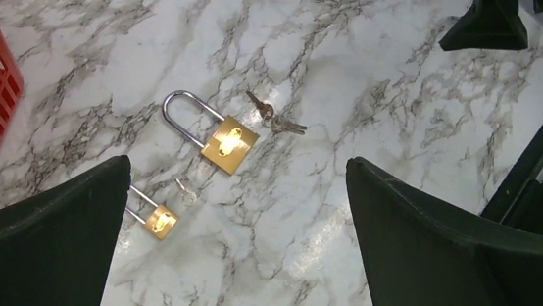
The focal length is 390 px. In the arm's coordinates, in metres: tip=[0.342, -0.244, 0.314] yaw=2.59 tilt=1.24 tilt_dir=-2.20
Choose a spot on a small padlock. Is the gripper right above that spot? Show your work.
Small padlock: pixel (160, 222)
Going straight down, the gripper lands at: (193, 227)
Gap right in the image ≈ -0.035 m
Gap up in the image ≈ 0.004 m
Image right, in the arm's axes = (cos(yaw), sin(yaw)) = (cos(2.59), sin(2.59)) = (-0.852, 0.524)
Image up, in the arm's axes = (-sin(yaw), cos(yaw)) = (-0.524, -0.852)
Move = gap right × image right + gap up × image up = -0.035 × (-0.852, 0.524) + 0.004 × (-0.524, -0.852) = (0.028, -0.022) m
New position = tip + move = (0.342, -0.244) + (0.028, -0.022) = (0.370, -0.266) m
Distance to move = √(0.028² + (-0.022)²) = 0.036 m
Lined up (within 0.02 m)? 0.036 ≥ 0.02, so no
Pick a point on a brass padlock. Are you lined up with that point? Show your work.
Brass padlock: pixel (232, 140)
Going straight down, the gripper lands at: (193, 227)
Gap right in the image ≈ 0.040 m
Gap up in the image ≈ 0.096 m
Image right, in the arm's axes = (cos(yaw), sin(yaw)) = (cos(2.59), sin(2.59)) = (-0.852, 0.524)
Image up, in the arm's axes = (-sin(yaw), cos(yaw)) = (-0.524, -0.852)
Move = gap right × image right + gap up × image up = 0.040 × (-0.852, 0.524) + 0.096 × (-0.524, -0.852) = (-0.084, -0.061) m
New position = tip + move = (0.342, -0.244) + (-0.084, -0.061) = (0.258, -0.305) m
Distance to move = √((-0.084)² + (-0.061)²) = 0.104 m
Lined up (within 0.02 m)? 0.104 ≥ 0.02, so no
